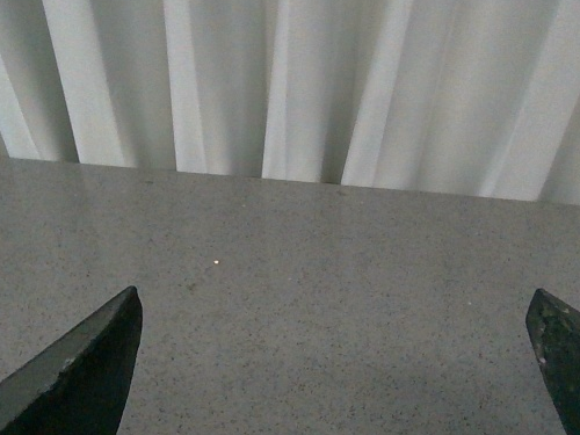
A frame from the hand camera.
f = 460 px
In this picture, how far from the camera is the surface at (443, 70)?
Roughly 23 in.
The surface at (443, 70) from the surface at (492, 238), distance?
Around 9 in.
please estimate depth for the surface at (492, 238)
Maybe 23 in.
